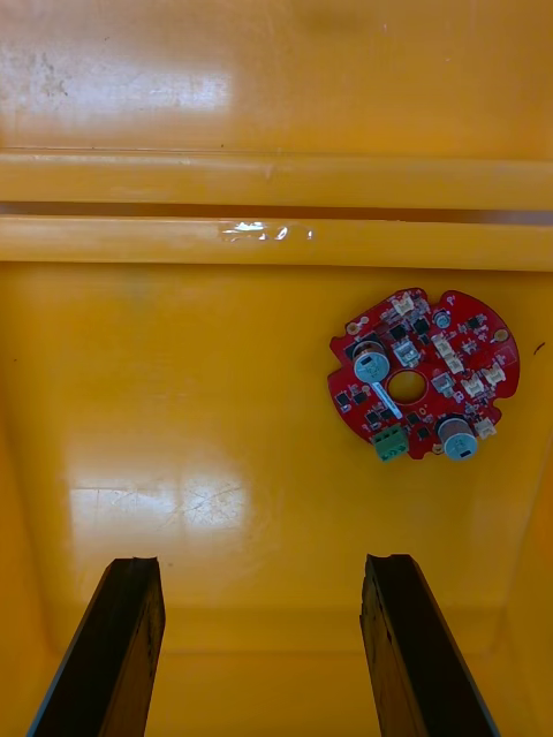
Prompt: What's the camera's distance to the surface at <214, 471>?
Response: 10.0 in

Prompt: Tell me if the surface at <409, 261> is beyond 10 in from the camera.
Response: nope

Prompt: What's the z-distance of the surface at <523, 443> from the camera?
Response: 9.8 in

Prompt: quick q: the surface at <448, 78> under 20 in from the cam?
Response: yep

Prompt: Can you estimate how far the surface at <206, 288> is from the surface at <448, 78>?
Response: 5.5 in

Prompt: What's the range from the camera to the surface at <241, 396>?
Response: 9.4 in

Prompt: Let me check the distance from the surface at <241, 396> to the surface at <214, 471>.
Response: 1.9 in

